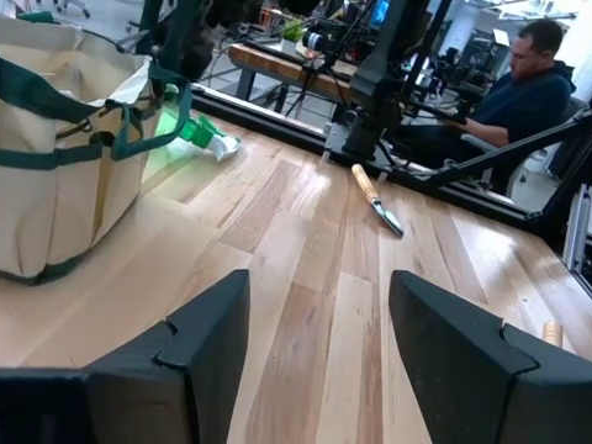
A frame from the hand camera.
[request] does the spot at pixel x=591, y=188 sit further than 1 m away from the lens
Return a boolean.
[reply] False
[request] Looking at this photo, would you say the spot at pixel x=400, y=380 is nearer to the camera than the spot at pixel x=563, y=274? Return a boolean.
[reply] True
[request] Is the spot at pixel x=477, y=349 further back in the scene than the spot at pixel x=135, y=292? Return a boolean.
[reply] False
